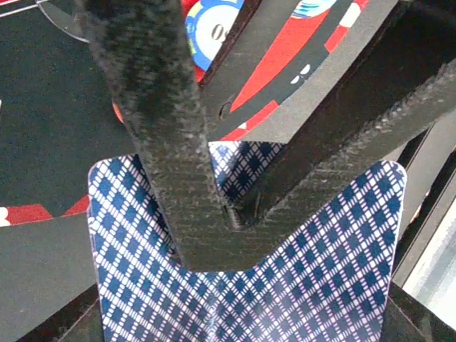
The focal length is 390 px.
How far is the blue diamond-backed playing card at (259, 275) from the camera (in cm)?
7.5
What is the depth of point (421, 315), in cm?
6.7
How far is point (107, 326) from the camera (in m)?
0.074
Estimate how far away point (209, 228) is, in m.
0.068
